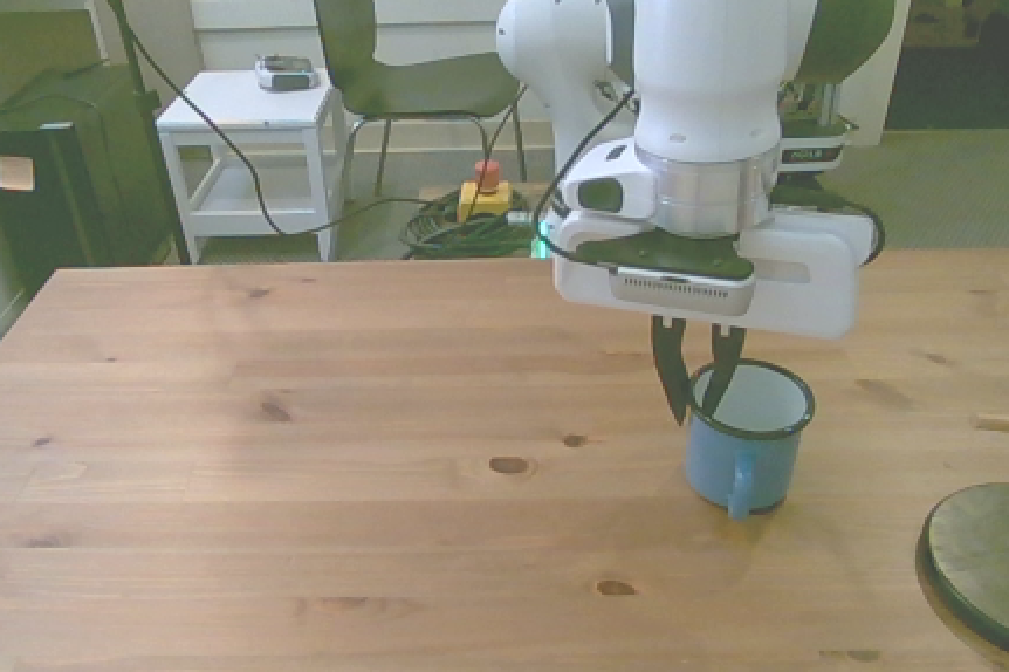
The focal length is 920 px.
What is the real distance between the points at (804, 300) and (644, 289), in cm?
10.1
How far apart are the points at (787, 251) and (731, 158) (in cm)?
7.7
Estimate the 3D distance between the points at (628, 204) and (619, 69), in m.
0.086
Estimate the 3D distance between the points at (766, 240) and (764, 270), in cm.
2.3
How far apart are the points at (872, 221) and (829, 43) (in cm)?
11.6
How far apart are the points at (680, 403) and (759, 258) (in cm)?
14.1
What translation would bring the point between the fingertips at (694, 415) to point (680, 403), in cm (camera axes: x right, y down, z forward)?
-1.2, -0.9, -0.7
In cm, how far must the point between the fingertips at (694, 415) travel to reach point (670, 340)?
7.3
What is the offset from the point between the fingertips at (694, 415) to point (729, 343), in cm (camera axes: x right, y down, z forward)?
0.9, -5.5, -5.8
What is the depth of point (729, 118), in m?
0.515
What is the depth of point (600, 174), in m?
0.581
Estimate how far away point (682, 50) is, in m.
0.498
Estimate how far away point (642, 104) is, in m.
0.547
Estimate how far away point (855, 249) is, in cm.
55.2
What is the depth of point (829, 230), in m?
0.548
